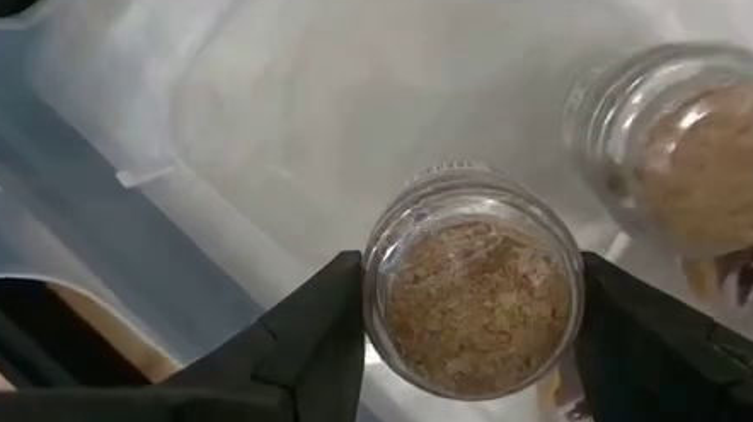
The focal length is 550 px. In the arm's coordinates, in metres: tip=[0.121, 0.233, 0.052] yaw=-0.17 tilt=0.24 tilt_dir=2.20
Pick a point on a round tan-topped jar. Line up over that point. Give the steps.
Round tan-topped jar: at (469, 303)
Going straight down, the gripper lands at: (469, 274)
Error right in the picture: about 0.001 m
Error up in the picture: about 0.003 m
Picture right, in the arm's axes = (cos(yaw), sin(yaw)) = (cos(-0.17), sin(-0.17)) = (0.986, -0.169)
Picture up, in the arm's axes = (-sin(yaw), cos(yaw)) = (0.169, 0.986)
Move = error right * picture right + error up * picture up = 0.001 * (0.986, -0.169) + 0.003 * (0.169, 0.986) = (0.001, 0.003) m
New position = tip + move = (0.121, 0.233) + (0.001, 0.003) = (0.122, 0.236) m
Distance to move = sqrt(0.001^2 + 0.003^2) = 0.003 m
Lined up before moving (within 0.02 m)? 0.003 < 0.02, so yes
